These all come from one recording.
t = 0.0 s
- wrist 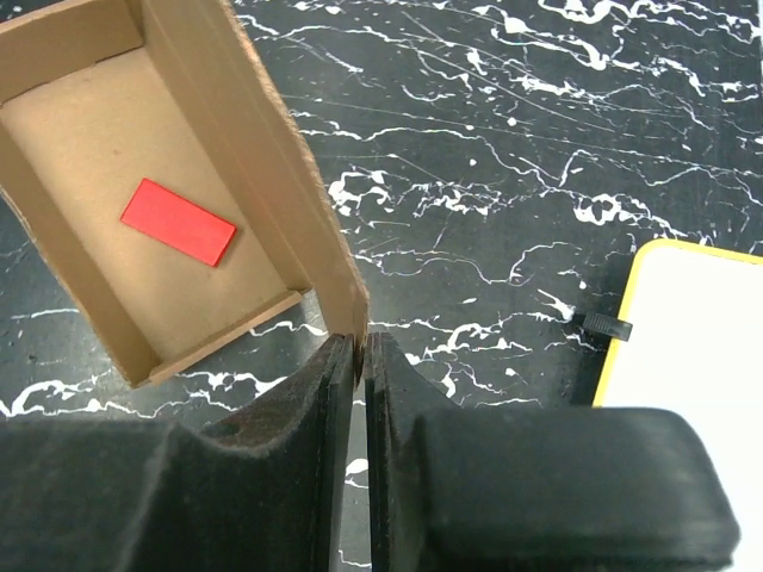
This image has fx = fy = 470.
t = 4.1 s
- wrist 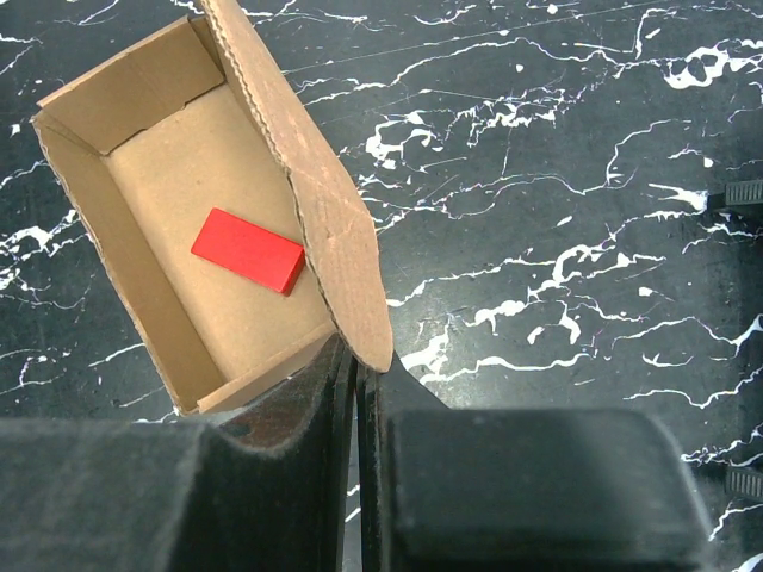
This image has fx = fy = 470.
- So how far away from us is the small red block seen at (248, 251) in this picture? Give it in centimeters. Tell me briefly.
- Its depth is about 25.3 centimeters.
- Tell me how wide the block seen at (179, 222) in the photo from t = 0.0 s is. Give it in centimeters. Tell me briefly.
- I'd put it at 2.8 centimeters.
